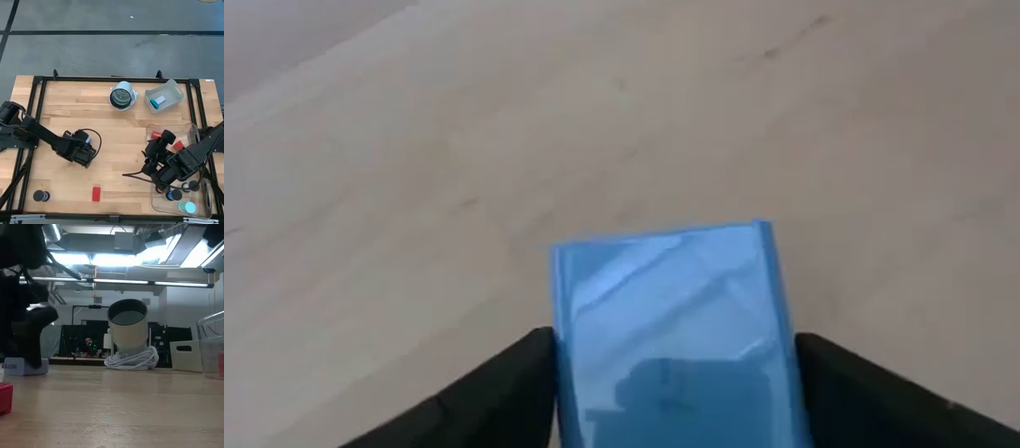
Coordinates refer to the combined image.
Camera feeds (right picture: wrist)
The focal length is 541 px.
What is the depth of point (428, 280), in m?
0.134
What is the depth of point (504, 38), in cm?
15.4
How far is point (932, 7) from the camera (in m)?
0.147
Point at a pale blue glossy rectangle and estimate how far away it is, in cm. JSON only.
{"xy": [680, 371], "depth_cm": 9.8}
